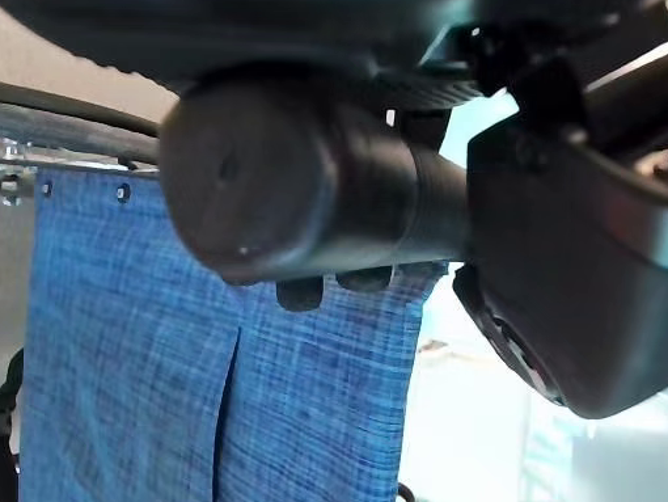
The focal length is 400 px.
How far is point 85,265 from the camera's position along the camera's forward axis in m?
0.296

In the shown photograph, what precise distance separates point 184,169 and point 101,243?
10.59 inches

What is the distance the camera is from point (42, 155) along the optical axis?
0.938ft

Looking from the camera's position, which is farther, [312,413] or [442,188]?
[312,413]

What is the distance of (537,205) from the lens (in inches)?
2.51

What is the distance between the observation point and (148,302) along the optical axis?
26.2cm

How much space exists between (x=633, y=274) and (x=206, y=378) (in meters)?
0.218

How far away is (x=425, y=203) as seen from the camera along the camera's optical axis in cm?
7.3

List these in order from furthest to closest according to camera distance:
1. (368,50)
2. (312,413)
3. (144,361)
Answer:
(144,361) > (312,413) > (368,50)

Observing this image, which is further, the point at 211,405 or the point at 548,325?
the point at 211,405

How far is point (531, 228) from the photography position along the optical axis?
0.066 m

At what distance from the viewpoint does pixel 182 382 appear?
23.7 cm

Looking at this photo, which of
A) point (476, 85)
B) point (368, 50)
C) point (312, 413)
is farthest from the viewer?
point (312, 413)

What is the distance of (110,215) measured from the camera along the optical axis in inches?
11.17

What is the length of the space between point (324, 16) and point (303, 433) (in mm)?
183

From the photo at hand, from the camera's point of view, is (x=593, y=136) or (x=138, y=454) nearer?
(x=593, y=136)

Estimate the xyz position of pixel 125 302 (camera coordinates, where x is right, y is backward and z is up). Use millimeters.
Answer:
(-144, -273, -35)

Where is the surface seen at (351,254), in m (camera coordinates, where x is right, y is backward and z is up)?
(0.003, -0.061, -0.001)

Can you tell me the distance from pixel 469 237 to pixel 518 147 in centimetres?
2.7

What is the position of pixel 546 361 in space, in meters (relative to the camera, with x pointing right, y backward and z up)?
(0.038, -0.073, -0.020)

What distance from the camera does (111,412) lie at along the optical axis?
271 mm

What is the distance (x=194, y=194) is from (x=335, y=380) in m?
0.142

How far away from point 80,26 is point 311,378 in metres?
0.171
